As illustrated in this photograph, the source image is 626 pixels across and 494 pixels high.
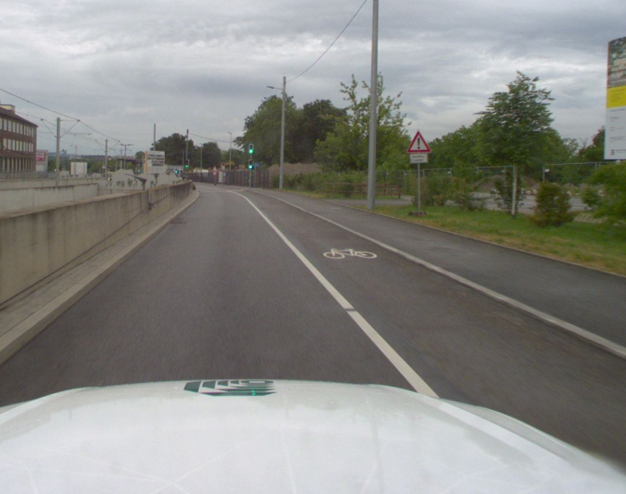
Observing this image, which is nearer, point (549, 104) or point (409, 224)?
point (409, 224)

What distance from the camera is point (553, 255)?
34.6ft

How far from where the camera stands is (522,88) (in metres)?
17.5

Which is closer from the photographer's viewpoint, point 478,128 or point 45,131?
point 478,128

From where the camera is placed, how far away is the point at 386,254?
421 inches

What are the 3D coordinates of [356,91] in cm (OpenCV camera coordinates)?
(439, -1666, 5923)

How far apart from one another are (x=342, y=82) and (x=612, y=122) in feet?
122

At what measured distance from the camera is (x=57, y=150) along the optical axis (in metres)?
50.8

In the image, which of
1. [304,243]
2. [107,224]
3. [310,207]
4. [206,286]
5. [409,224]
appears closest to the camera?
[206,286]

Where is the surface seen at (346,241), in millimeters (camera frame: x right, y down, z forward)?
(647, -152, 12570)

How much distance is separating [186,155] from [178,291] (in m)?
52.4

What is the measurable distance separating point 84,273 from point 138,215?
6.75m

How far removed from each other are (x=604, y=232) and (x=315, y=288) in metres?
9.54

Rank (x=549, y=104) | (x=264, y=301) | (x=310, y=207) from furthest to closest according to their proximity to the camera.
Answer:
1. (x=310, y=207)
2. (x=549, y=104)
3. (x=264, y=301)

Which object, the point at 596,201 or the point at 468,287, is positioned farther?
the point at 596,201

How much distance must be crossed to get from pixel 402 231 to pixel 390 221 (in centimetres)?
280

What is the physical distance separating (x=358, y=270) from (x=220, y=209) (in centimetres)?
1542

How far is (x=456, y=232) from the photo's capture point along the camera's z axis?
564 inches

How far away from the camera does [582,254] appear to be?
10.5m

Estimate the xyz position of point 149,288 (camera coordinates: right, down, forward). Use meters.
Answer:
(-2.22, 0.56, 7.17)

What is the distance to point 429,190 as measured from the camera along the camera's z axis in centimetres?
2600

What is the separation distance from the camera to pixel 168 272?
8.44 meters

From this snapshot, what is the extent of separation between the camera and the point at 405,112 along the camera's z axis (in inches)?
2348
